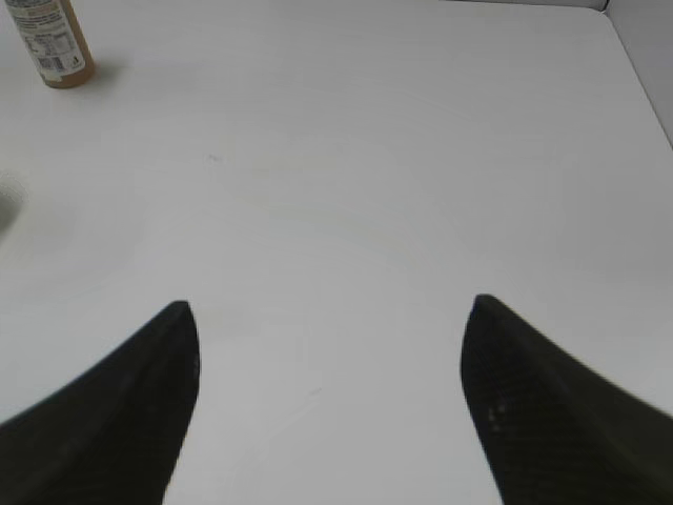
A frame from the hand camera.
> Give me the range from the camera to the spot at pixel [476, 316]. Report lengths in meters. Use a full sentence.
The spot at pixel [476, 316] sits 0.113m from the camera.
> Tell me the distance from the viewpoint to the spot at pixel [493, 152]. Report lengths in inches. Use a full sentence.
The range from the camera to the spot at pixel [493, 152] is 17.4in.
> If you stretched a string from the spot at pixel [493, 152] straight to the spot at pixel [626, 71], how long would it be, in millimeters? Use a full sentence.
As the crow flies, the spot at pixel [493, 152] to the spot at pixel [626, 71] is 187mm.
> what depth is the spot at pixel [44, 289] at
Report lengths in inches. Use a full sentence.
In this image, the depth of the spot at pixel [44, 289] is roughly 14.1in.
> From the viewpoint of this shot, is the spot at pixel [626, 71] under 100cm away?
Yes
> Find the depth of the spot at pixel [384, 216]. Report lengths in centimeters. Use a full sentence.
In this image, the depth of the spot at pixel [384, 216] is roughly 40.0cm.
